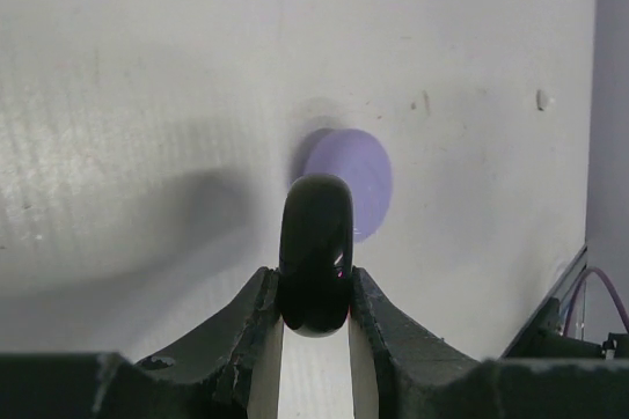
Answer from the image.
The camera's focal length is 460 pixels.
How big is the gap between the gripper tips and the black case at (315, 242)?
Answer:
3.2 cm.
